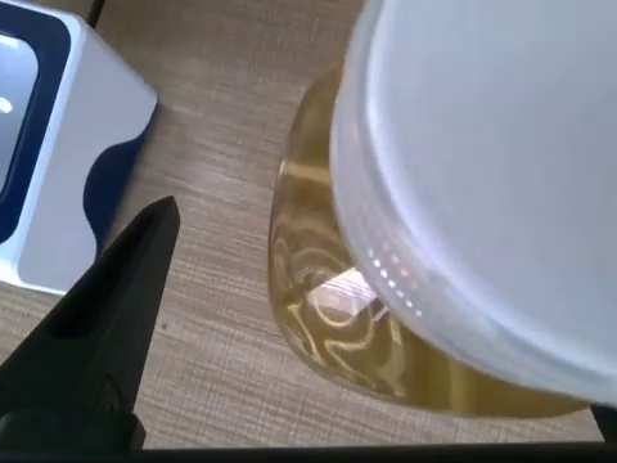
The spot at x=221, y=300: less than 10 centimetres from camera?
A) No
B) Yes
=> A)
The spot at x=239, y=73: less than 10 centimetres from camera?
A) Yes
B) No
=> B)
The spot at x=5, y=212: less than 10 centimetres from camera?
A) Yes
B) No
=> B)
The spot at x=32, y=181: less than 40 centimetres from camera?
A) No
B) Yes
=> B)
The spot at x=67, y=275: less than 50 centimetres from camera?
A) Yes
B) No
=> A)
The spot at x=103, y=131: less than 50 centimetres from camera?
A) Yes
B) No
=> A)
